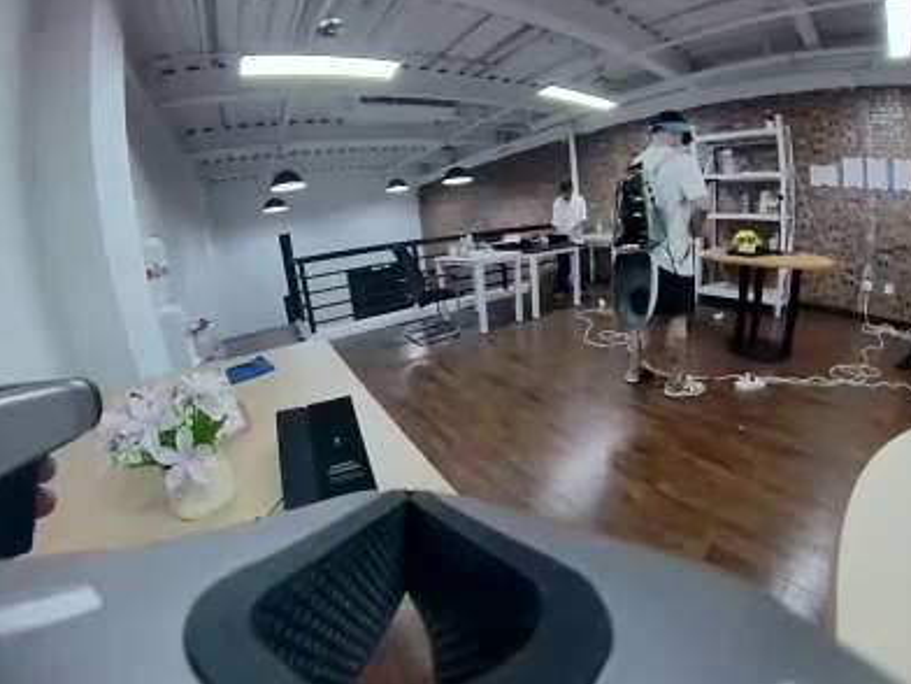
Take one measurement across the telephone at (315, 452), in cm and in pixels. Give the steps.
Actual size ≈ 11.7 cm
Edge pixels: (280, 461), (364, 441)
Size in pixels = √((364 − 280)² + (461 − 441)²) = 86 px
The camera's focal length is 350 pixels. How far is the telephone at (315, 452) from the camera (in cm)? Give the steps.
Distance = focal length × actual size ÷ size in pixels = 350 × 11.7 ÷ 86 = 47.6 cm
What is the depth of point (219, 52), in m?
2.42
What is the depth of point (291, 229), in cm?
544.3
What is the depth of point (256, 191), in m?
5.27
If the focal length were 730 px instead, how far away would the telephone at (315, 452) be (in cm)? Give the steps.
Distance = focal length × actual size ÷ size in pixels = 730 × 11.7 ÷ 86 = 99.3 cm
